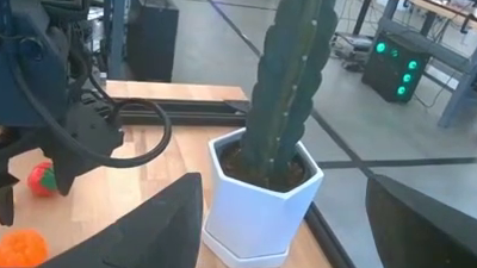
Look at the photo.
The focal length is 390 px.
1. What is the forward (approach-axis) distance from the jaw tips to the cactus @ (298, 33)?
289 mm
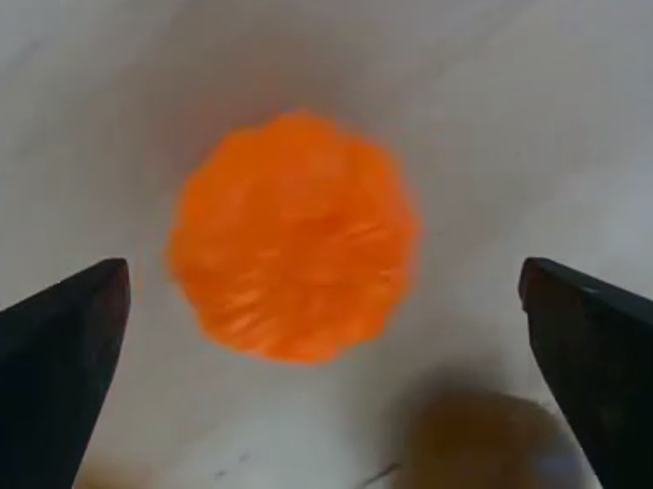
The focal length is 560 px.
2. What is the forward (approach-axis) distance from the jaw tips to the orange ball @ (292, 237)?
17 mm
